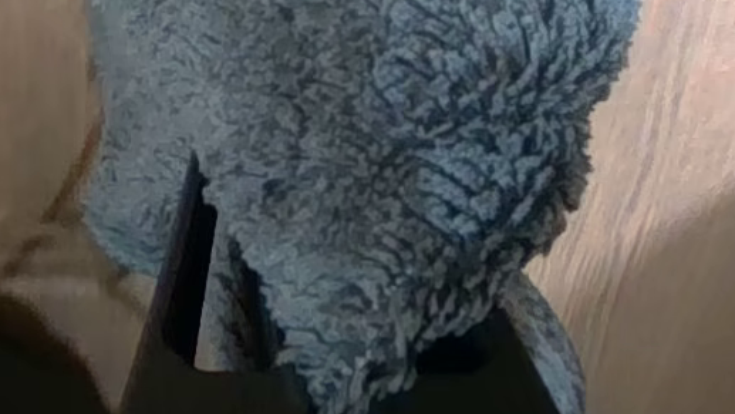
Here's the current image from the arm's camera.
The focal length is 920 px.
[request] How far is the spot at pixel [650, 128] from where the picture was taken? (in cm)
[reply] 53.5 centimeters
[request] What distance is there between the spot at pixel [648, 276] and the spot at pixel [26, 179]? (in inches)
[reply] 15.0 inches
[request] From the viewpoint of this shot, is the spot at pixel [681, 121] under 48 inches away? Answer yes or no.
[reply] yes
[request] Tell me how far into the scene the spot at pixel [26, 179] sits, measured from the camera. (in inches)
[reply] 19.9 inches
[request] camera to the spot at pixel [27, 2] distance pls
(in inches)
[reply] 17.4 inches
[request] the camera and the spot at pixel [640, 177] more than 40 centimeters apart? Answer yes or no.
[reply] yes
